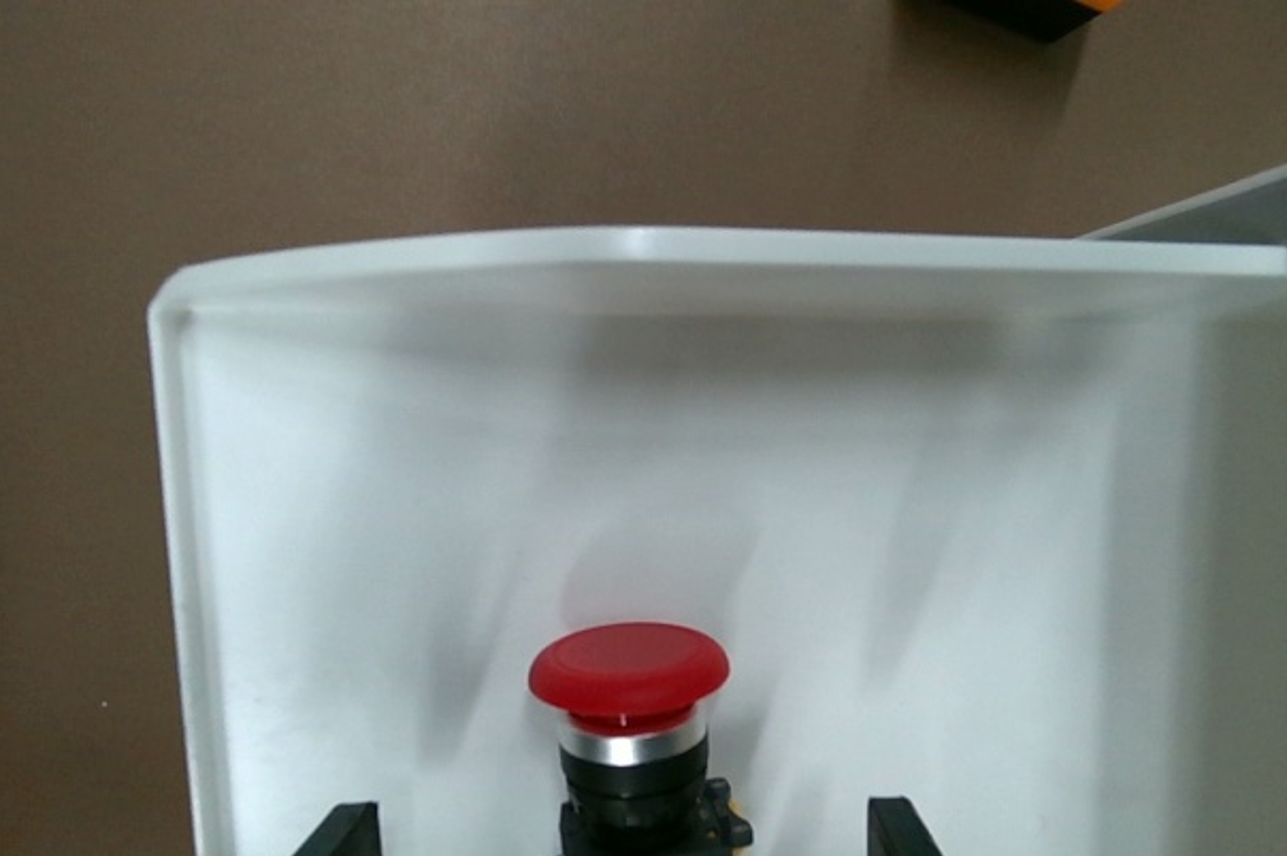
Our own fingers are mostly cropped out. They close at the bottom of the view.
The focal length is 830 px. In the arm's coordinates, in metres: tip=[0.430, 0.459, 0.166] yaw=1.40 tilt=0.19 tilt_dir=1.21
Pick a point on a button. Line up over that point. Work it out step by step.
Button: at (633, 820)
Going straight down, the gripper lands at: (623, 814)
Gap right in the picture ≈ 0.002 m
Gap up in the picture ≈ 0.001 m
Picture right, in the arm's axes = (cos(yaw), sin(yaw)) = (cos(1.40), sin(1.40)) = (0.170, 0.985)
Picture up, in the arm's axes = (-sin(yaw), cos(yaw)) = (-0.985, 0.170)
Move = gap right · picture right + gap up · picture up = 0.002 · (0.170, 0.985) + 0.001 · (-0.985, 0.170) = (-0.001, 0.002) m
Target = tip + move = (0.430, 0.459) + (-0.001, 0.002) = (0.429, 0.461) m
Distance to move = √((-0.001)² + 0.002²) = 0.002 m
Lined up before the move (within 0.02 m)? 0.002 < 0.02, so yes
